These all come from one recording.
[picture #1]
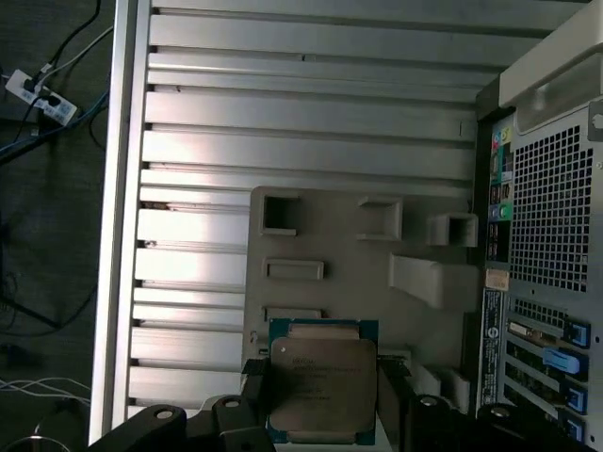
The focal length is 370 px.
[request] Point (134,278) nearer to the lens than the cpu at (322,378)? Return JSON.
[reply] {"result": false}
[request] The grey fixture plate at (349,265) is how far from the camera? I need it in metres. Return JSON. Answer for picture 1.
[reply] {"result_m": 0.367}
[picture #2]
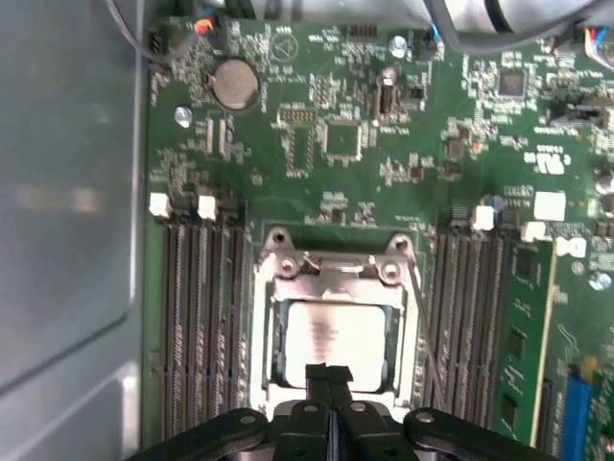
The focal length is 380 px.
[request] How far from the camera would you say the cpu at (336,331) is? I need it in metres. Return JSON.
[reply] {"result_m": 0.173}
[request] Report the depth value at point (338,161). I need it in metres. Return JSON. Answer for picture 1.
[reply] {"result_m": 0.374}
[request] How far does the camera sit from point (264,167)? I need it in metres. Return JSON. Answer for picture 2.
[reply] {"result_m": 0.176}
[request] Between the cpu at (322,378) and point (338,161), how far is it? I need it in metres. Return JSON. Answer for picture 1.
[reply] {"result_m": 0.263}
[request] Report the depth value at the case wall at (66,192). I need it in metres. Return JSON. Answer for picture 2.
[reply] {"result_m": 0.126}
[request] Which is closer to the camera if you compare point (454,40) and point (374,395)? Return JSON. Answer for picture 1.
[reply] {"result": "point (374,395)"}
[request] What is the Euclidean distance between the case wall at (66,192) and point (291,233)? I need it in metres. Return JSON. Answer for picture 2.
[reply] {"result_m": 0.091}
